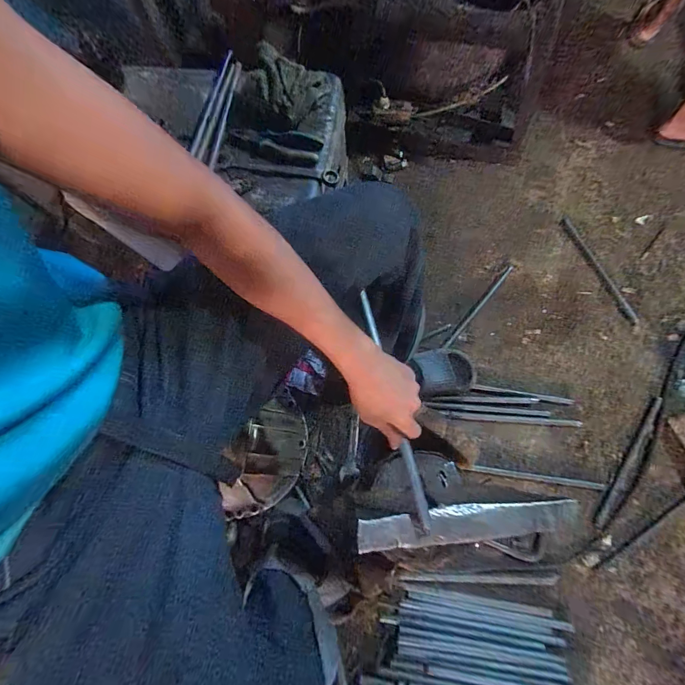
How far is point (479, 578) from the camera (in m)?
0.73
